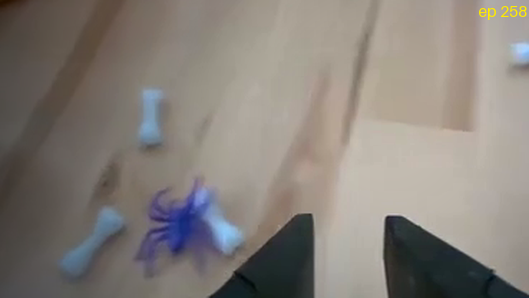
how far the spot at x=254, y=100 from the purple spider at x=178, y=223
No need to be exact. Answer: 56 mm
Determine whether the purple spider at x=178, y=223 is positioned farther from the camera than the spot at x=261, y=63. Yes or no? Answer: no
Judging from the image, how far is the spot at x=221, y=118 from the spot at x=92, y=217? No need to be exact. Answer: 58 mm
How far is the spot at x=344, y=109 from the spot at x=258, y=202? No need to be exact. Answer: 49 mm
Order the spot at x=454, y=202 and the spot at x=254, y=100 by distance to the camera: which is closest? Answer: the spot at x=454, y=202
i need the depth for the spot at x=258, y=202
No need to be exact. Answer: 161 mm
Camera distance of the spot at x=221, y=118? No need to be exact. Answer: 183 mm
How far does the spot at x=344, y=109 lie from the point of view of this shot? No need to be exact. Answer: 175 mm
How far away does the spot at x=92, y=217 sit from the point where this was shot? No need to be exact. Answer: 170 mm
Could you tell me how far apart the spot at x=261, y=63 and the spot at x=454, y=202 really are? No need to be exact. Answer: 95 mm
